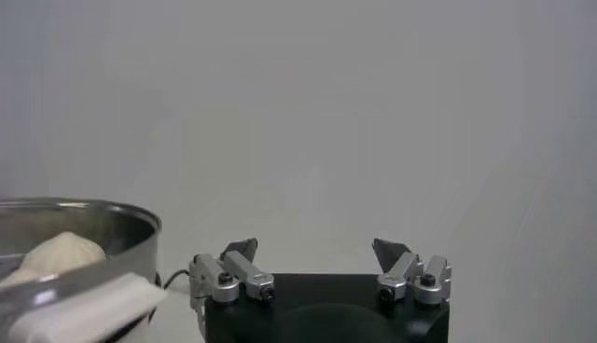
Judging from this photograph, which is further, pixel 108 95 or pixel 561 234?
pixel 108 95

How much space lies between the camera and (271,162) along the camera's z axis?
0.544 meters

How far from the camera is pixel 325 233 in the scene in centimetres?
51.6

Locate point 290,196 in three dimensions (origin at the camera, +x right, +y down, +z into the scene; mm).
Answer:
(-20, 41, 534)

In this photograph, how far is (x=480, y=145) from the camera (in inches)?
16.94

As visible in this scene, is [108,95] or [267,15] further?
[108,95]

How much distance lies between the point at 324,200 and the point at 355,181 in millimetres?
63

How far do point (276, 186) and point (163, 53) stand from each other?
1.194 feet

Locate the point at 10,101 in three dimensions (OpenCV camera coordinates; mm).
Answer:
(-755, -186, 787)

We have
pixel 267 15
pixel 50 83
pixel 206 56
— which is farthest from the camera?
pixel 50 83

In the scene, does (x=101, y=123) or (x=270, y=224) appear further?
(x=101, y=123)

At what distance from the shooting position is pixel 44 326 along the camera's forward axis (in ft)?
0.610

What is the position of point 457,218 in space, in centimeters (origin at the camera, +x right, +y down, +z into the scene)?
(22.8, 6.7, 44.6)

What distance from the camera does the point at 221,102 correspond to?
0.575 metres

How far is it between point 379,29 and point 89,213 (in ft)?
1.614

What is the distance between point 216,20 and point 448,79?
1.383 ft

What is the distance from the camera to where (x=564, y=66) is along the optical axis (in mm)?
392

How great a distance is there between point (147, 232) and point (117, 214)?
68 millimetres

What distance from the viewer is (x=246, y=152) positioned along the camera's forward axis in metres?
0.560

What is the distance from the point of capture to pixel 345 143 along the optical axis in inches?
19.54

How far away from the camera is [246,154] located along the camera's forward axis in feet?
1.839

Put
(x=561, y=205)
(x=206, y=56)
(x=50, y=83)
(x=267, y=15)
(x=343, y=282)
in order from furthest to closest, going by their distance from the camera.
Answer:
(x=50, y=83) > (x=206, y=56) > (x=267, y=15) > (x=561, y=205) > (x=343, y=282)

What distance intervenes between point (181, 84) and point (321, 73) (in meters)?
0.290
